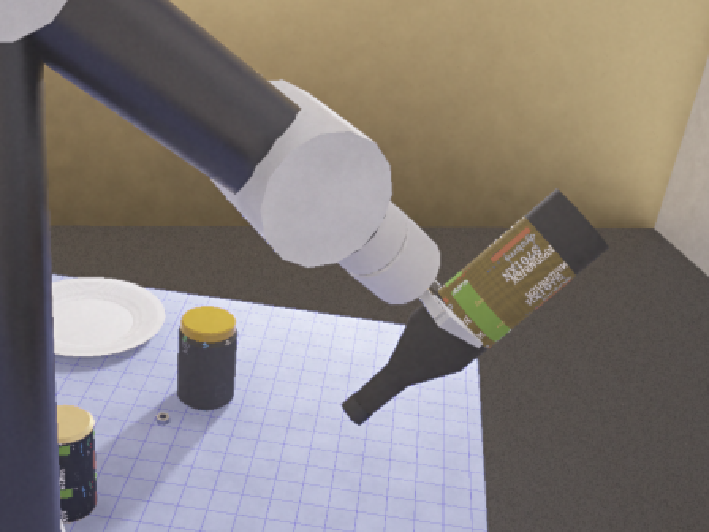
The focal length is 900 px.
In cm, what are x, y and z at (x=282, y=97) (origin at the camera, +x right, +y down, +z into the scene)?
(-5.1, -12.0, 65.0)

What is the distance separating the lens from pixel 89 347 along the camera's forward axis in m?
1.289

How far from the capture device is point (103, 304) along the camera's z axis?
55.32 inches

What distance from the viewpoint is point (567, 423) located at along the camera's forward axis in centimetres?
281.4

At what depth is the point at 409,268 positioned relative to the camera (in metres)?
0.766

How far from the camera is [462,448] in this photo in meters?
1.199

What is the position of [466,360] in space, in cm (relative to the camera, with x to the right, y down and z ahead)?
(10.9, 9.2, 87.4)

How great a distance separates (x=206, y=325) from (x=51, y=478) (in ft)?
1.530

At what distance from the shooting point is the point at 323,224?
0.662m

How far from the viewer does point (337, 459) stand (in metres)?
1.149

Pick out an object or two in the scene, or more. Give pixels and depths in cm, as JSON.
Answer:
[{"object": "bottle", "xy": [486, 300], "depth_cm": 85.2}, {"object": "jar", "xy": [206, 357], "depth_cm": 116.0}]

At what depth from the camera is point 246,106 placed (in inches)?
24.28

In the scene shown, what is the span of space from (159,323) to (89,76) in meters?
0.819
